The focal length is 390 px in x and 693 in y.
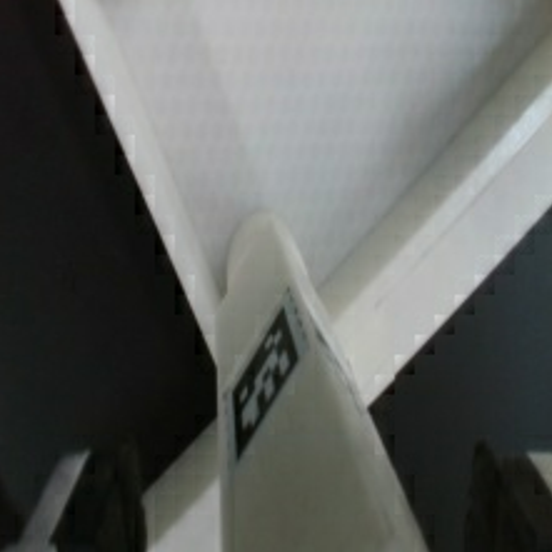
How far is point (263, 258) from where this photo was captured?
0.13 m

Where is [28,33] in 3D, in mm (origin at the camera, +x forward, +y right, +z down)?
(153, -96, -53)

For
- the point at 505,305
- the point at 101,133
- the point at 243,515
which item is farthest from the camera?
the point at 505,305

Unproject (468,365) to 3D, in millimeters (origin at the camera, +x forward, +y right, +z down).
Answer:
(211, 103, 27)

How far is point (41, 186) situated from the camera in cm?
16.4

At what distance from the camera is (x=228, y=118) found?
0.547 feet

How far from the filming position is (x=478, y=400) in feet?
0.71

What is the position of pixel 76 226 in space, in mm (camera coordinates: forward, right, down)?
(169, -85, -12)

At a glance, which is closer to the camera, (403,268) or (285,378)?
(285,378)

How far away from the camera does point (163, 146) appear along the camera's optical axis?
0.539ft

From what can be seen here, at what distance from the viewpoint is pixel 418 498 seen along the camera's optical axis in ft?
0.73

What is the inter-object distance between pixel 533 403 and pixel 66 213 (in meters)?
0.25

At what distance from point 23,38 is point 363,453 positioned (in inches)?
6.14

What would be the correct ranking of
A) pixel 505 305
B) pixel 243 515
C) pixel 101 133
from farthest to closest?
pixel 505 305 → pixel 101 133 → pixel 243 515

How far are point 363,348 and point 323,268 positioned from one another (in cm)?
3.0

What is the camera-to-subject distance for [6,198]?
0.16m

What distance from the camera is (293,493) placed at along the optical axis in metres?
0.08

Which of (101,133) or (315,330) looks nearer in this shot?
(315,330)

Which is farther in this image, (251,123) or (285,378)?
(251,123)

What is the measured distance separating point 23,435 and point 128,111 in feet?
0.35

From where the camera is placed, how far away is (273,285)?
11.5 centimetres

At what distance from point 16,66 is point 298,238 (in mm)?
121

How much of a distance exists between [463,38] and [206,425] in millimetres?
156
